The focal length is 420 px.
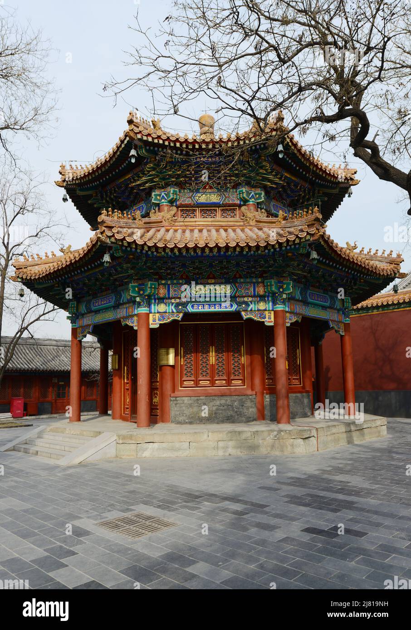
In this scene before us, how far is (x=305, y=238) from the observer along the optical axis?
9141 mm

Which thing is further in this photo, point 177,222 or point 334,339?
point 334,339

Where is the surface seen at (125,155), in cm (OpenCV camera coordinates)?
(-207, -413, 1095)

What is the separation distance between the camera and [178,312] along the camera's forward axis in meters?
10.1

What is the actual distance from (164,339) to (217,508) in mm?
6031

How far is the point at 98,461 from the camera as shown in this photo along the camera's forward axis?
29.8 feet

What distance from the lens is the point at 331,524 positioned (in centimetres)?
486

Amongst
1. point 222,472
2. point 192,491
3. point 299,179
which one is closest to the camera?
point 192,491

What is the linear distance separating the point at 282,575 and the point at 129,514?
2.49 metres

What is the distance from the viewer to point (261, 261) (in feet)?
33.0

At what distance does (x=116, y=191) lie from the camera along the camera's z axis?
12.3 meters

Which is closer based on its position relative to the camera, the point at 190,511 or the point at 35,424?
the point at 190,511

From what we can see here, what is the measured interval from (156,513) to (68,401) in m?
25.2

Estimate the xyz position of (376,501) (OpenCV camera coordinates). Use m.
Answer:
(2.35, 2.56, 5.81)

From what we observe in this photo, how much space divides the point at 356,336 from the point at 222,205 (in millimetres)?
11157

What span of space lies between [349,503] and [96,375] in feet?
88.4

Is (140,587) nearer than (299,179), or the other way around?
(140,587)

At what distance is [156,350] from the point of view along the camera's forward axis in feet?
37.9

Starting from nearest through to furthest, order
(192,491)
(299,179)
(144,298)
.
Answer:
(192,491) → (144,298) → (299,179)

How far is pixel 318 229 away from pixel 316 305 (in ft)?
10.1

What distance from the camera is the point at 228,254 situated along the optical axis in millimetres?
9484

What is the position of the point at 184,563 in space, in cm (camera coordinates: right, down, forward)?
(-19, 226, 385)

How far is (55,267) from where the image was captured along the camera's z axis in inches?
434
